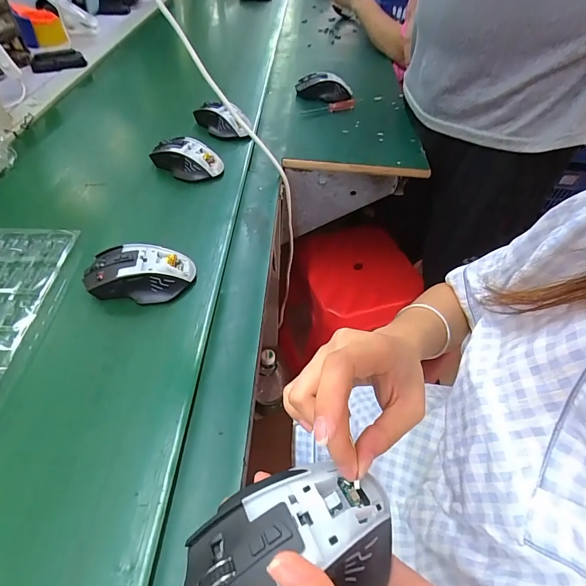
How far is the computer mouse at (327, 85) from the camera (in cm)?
71.3
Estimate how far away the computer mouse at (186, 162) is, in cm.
55.2
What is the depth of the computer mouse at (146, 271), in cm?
39.9
